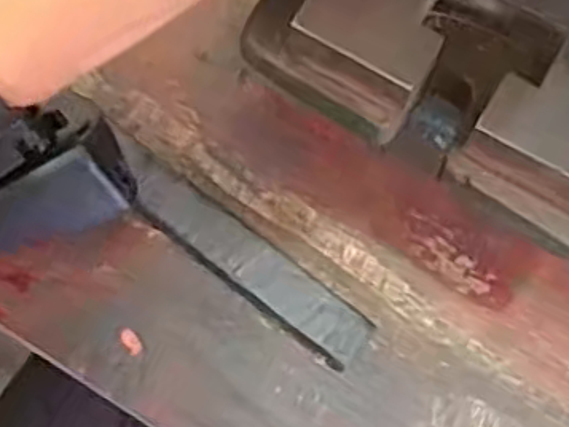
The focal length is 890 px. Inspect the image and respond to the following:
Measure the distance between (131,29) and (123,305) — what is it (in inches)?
4.59

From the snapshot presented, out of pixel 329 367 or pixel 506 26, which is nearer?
pixel 506 26

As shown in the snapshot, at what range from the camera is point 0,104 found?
253 millimetres

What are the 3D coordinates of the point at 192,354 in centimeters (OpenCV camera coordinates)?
(-3.4, 5.3, 33.1)

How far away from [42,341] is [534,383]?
0.596ft

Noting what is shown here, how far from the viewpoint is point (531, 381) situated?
1.065 feet

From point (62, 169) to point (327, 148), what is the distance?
110mm

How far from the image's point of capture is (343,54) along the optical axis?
10.39 inches

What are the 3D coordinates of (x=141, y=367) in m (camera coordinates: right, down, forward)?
(-0.054, 0.057, 0.331)

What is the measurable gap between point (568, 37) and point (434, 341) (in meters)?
0.125

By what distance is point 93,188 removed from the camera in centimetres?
28.8

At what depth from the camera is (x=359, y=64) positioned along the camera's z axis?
0.870 ft

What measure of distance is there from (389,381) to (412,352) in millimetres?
14

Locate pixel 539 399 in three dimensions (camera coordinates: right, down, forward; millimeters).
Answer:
(92, 67, 322)

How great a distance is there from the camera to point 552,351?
0.328 metres

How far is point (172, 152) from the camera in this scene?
13.90 inches

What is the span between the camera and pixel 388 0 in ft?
0.857

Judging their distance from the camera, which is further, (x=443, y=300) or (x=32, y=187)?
(x=443, y=300)

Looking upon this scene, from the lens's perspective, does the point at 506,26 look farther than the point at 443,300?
No

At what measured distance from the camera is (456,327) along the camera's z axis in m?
0.332

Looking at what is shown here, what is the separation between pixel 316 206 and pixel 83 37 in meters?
0.130
